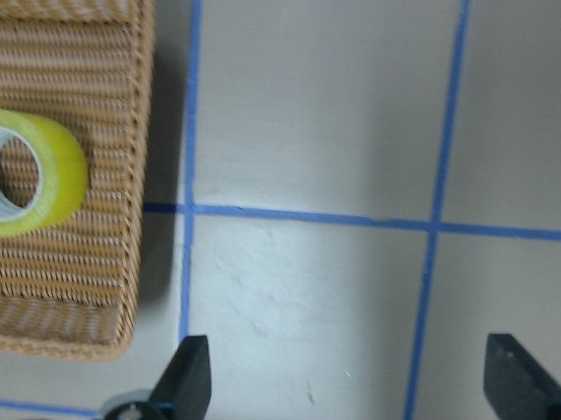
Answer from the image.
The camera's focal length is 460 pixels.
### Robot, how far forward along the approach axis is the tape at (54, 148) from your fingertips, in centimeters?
25.1 centimeters

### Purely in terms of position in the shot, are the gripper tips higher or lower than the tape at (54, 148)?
lower

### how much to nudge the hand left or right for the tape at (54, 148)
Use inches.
9.5 inches to the left

